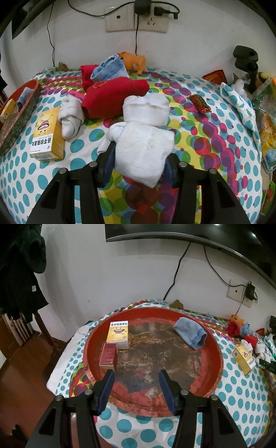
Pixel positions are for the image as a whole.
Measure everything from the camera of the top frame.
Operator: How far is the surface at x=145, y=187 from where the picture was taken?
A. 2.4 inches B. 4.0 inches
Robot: B. 4.0 inches
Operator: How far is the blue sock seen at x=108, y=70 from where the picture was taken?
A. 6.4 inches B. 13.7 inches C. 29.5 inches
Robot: A. 6.4 inches
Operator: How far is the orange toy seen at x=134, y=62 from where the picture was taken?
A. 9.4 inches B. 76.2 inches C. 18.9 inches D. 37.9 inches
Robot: A. 9.4 inches
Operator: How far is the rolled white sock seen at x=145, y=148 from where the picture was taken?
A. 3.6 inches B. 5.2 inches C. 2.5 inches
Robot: A. 3.6 inches
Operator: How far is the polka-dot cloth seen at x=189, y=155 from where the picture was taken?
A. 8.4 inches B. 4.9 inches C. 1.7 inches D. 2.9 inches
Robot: B. 4.9 inches
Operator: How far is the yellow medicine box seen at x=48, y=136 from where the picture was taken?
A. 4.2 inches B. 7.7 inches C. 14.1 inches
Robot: A. 4.2 inches
